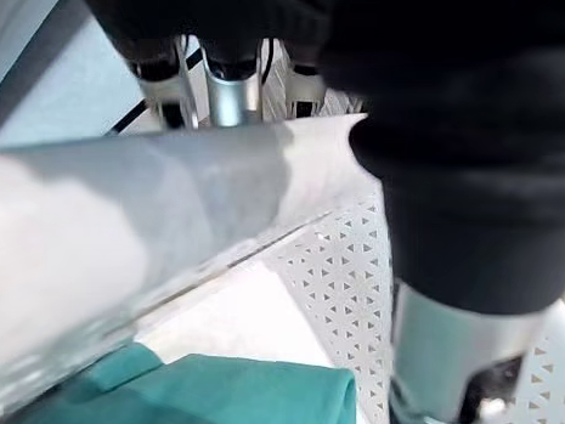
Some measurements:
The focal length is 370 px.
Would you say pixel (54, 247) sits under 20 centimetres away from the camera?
yes
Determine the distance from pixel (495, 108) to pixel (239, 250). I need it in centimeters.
Somewhere around 7.5 centimetres.
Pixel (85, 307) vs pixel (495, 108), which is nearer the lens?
Pixel (495, 108) is the nearer one.
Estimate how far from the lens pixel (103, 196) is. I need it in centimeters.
6.7 centimetres from the camera.
